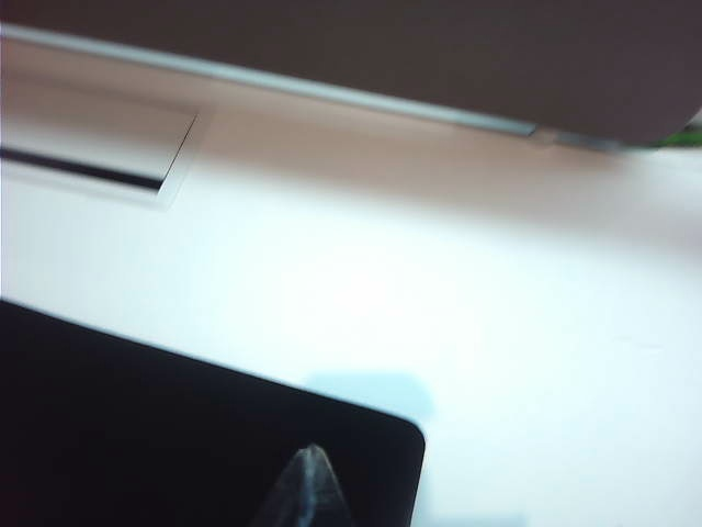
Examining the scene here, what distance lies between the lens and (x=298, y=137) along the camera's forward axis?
0.449m

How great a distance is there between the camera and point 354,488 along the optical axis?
1.028 feet

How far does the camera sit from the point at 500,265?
1.300 ft

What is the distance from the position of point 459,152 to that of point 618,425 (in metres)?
0.251

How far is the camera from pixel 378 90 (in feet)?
1.470

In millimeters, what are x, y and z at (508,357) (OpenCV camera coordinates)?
(109, 69, 361)

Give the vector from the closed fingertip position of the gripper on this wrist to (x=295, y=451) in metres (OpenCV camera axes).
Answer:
(-0.031, 0.085, 0.226)

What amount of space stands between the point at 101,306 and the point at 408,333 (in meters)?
0.225

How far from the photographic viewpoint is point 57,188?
1.357ft

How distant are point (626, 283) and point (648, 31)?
18.4cm

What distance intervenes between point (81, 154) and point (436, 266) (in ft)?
1.038

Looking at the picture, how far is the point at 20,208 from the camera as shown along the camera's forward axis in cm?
40.4

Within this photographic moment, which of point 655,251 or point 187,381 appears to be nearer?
point 187,381

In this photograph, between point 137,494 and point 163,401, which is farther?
point 163,401

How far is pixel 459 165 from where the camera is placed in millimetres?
443

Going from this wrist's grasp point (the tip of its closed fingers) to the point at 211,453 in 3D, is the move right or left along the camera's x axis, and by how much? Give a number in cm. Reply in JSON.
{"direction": "left", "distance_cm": 8.4}

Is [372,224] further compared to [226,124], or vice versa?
[226,124]

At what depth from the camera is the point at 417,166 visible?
1.443ft

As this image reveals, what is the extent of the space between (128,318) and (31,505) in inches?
5.00

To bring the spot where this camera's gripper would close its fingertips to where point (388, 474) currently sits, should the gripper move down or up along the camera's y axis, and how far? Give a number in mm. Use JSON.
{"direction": "down", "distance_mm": 98}

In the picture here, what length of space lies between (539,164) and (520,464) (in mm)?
256

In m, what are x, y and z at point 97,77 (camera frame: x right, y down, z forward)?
(-0.246, -0.175, 0.475)

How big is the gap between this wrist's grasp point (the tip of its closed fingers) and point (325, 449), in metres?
0.243

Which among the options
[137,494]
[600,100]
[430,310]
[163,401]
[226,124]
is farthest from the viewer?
[226,124]

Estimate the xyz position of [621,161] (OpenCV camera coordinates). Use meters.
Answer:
(0.238, -0.090, 0.452)

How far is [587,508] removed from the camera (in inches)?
12.44

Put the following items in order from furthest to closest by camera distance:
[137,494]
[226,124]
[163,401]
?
[226,124] > [163,401] > [137,494]
